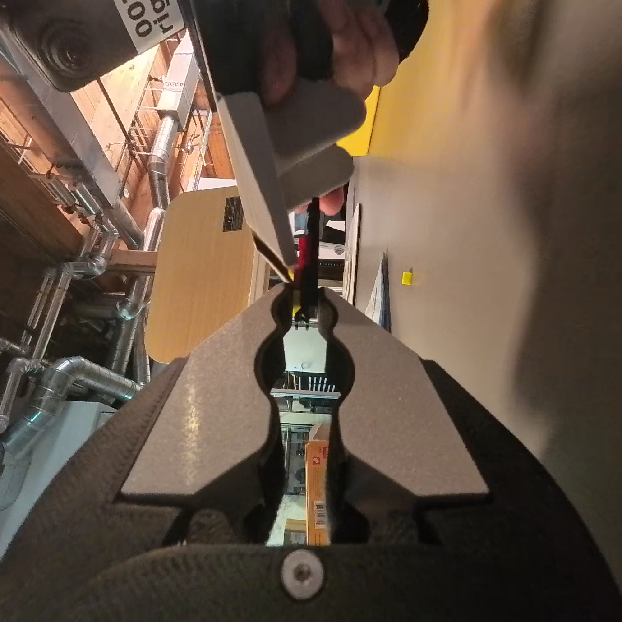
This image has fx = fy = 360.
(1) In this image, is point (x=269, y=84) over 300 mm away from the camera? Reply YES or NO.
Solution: NO
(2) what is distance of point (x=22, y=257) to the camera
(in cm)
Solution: Approximately 320.7 cm
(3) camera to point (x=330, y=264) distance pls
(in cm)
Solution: Approximately 293.5 cm
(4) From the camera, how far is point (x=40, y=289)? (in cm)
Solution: Approximately 301.4 cm
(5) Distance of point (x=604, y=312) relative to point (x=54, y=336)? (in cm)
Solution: Approximately 415.8 cm
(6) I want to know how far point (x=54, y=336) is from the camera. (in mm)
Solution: Approximately 3401 mm
